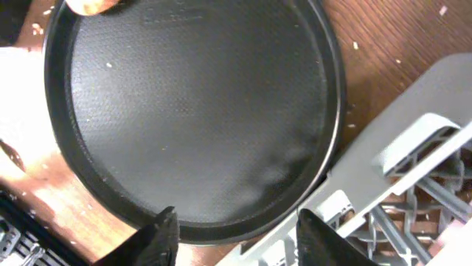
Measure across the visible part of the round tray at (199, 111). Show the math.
True size ≈ 35.5 cm
Opposite edges: (51, 122), (341, 122)
Size in the image = 341 − 51 = 290 px
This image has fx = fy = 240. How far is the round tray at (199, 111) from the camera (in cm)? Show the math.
Depth = focal length × true size ÷ size in the image = 240 × 35.5 ÷ 290 = 29.4 cm
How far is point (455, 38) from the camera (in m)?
0.226
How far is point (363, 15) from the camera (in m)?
0.235
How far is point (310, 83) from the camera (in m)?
0.256
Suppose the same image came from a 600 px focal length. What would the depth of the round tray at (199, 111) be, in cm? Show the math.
Depth = focal length × true size ÷ size in the image = 600 × 35.5 ÷ 290 = 73.4 cm
